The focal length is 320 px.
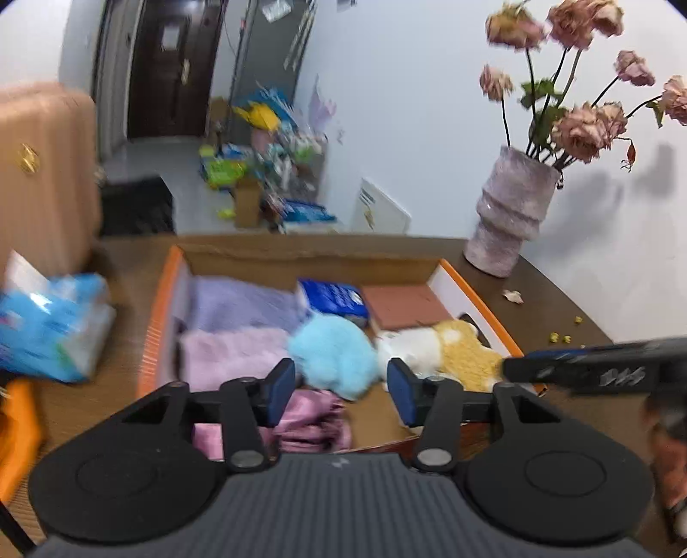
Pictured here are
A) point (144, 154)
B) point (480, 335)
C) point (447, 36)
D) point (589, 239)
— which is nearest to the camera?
point (480, 335)

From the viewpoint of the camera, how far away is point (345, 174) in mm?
1648

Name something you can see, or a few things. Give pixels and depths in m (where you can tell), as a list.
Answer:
- blue tissue pack (51, 326)
- pink satin scrunchie (309, 416): 0.221 m
- white-and-yellow plush (451, 348): 0.297 m
- orange-rimmed cardboard box (160, 326): 0.215 m
- blue plush (330, 356): 0.276 m

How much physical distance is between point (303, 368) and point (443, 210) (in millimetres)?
888

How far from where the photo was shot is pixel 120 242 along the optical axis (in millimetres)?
398

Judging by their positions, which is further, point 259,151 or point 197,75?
point 197,75

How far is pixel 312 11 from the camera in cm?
195.1

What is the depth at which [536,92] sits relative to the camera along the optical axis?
1.067 feet

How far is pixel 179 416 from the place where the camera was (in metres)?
0.07

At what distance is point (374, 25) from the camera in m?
1.25

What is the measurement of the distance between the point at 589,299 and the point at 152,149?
4210 millimetres

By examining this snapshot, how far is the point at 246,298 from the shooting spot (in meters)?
0.31

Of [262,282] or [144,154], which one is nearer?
[262,282]

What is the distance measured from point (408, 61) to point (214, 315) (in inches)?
51.20

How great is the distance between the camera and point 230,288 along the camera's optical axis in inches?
12.29

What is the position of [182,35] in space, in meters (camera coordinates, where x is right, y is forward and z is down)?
(-2.057, 2.767, -3.221)

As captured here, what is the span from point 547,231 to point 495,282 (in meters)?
0.26

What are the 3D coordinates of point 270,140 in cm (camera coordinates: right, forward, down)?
(-51.8, 210.7, -105.9)
